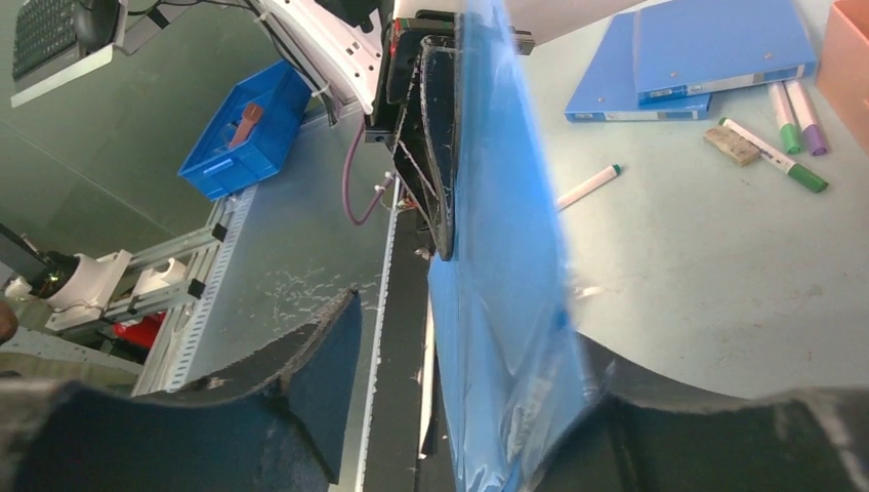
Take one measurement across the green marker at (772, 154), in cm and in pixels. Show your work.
True span ≈ 12.0 cm
Opposite edges: (721, 119), (823, 189)
Span in pixels = √((823 - 721)² + (189 - 119)²) = 124 px
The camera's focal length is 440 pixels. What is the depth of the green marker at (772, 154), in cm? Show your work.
Distance from the camera = focal length × true span / span in pixels = 440 × 12.0 / 124 = 42.6 cm
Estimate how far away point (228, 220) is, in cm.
85.9
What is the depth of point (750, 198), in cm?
41.6
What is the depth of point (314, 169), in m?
0.815
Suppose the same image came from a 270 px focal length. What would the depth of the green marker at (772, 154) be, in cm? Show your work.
Distance from the camera = focal length × true span / span in pixels = 270 × 12.0 / 124 = 26.1 cm
